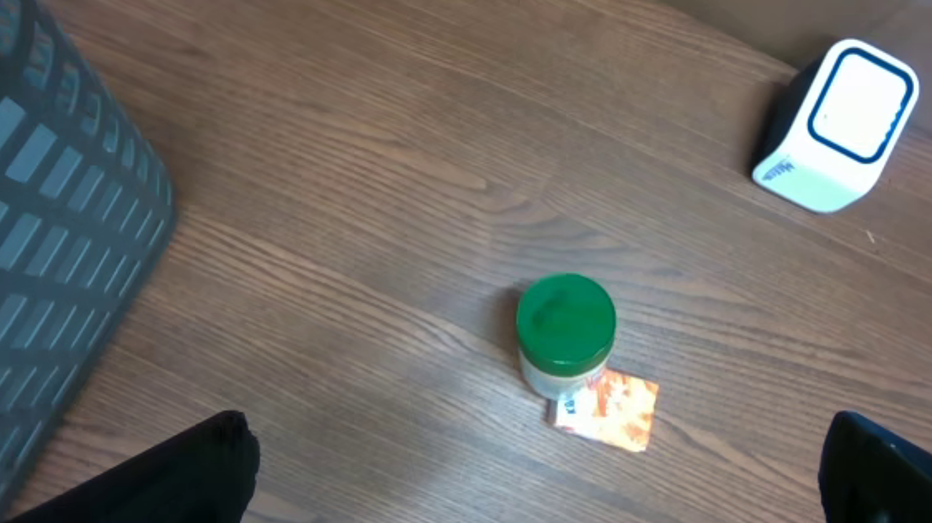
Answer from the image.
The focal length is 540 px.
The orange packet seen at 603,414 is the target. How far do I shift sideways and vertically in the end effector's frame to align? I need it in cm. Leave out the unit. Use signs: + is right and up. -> [6.7, -21.4]
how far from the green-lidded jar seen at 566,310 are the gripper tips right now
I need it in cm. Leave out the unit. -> 26.1
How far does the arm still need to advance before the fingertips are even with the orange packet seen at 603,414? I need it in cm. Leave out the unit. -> 23.8
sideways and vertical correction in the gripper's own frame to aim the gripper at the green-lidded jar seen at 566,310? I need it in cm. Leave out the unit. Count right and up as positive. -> [3.4, -11.8]
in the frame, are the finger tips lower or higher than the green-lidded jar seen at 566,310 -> lower
